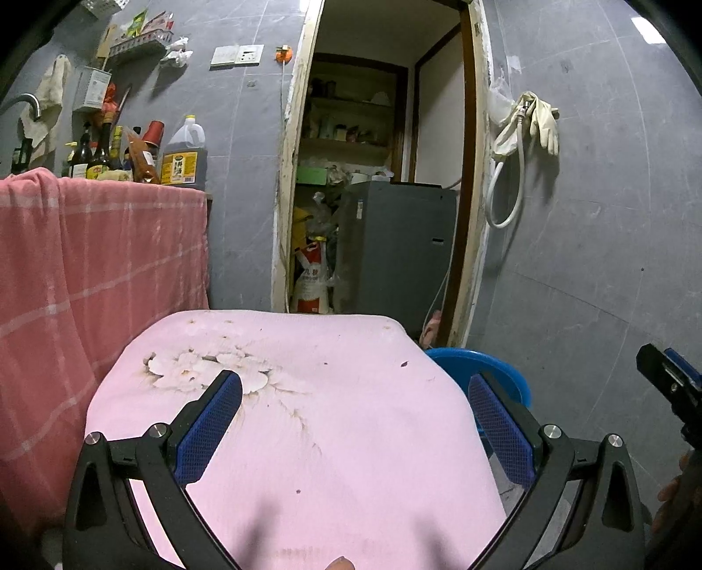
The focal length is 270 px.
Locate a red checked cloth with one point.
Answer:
(101, 281)

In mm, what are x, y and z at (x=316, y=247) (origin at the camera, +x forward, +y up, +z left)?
(1731, 308, 236)

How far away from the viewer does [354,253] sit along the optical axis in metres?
1.337

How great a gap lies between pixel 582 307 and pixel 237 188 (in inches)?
42.80

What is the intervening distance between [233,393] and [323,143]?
7.008 ft

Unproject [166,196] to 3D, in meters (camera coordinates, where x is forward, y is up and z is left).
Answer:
(0.398, 0.189, 0.355)

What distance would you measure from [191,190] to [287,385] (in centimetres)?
53.0

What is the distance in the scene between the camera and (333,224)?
1.764 metres

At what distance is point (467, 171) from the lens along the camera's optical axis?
934mm

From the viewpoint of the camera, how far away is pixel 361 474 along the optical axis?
17.9 centimetres

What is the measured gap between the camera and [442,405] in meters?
0.271

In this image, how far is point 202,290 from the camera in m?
0.659

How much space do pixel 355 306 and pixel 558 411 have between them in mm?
1026

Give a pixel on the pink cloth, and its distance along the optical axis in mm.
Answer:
[334, 430], 224 mm

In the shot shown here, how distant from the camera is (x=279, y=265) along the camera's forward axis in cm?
82.1

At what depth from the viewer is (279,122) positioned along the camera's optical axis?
675 millimetres

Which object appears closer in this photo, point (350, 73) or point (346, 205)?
point (346, 205)

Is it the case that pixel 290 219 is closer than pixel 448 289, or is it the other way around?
pixel 290 219

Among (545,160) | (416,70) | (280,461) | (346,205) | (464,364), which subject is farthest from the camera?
(416,70)
